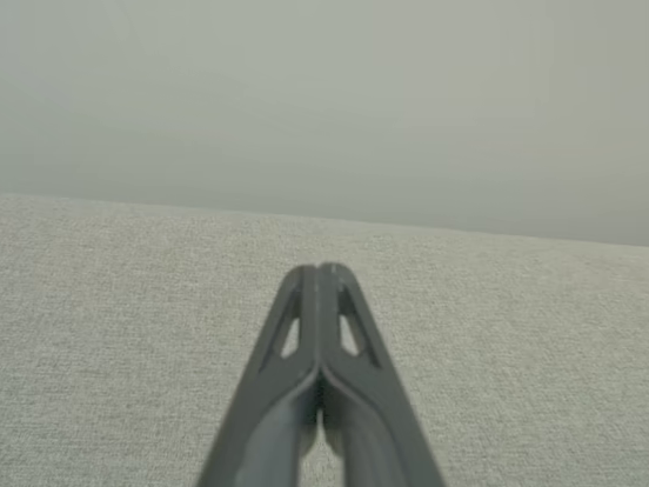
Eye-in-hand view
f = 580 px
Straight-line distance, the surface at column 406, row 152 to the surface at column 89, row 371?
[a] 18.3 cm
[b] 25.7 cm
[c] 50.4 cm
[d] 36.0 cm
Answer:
[c] 50.4 cm
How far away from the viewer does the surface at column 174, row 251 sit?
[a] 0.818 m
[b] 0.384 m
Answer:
[b] 0.384 m
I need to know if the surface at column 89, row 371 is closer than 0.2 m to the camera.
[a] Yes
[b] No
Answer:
[b] No
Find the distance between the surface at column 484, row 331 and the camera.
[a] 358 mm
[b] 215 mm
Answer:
[a] 358 mm
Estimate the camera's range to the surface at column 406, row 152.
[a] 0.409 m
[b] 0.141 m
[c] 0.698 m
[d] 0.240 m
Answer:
[c] 0.698 m
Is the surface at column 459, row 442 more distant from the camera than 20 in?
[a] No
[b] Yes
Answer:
[a] No
